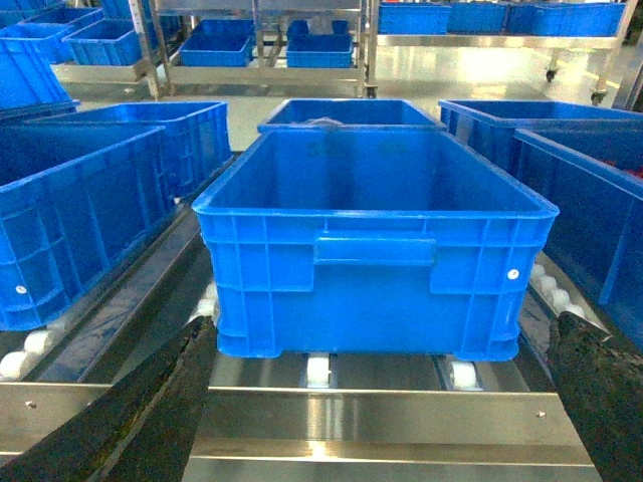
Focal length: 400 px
How far back from the lens is the surface at (496, 417)?
Answer: 35.7 cm
Depth of the surface at (481, 273) from the viewer?
Answer: 35.9 cm
How much farther from the camera is the surface at (452, 112) than the surface at (474, 242)?
Answer: 64.5 cm
What's the range from the camera to the surface at (277, 144)?
Answer: 71.8 cm
Tell me the distance from the camera to the surface at (236, 271).
Answer: 36.4 cm
